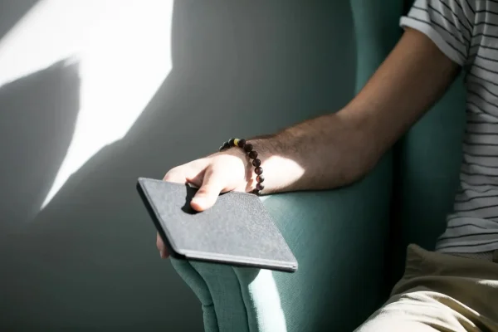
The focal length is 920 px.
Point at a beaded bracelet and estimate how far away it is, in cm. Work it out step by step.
Location: (251, 157)
Endpoints: (234, 139), (264, 187)
Size in pixels = √((264 - 234)² + (187 - 139)²) = 57 px
Actual size ≈ 6.1 cm
Depth = focal length · actual size / size in pixels = 920 · 6.1 / 57 = 98.5 cm
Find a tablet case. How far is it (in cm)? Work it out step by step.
Location: (217, 227)
Endpoints: (137, 187), (296, 261)
Size in pixels = √((296 - 137)² + (261 - 187)²) = 175 px
Actual size ≈ 15.9 cm
Depth = focal length · actual size / size in pixels = 920 · 15.9 / 175 = 83.6 cm
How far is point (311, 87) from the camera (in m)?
1.28
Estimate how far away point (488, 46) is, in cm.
107.6
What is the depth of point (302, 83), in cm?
127.5
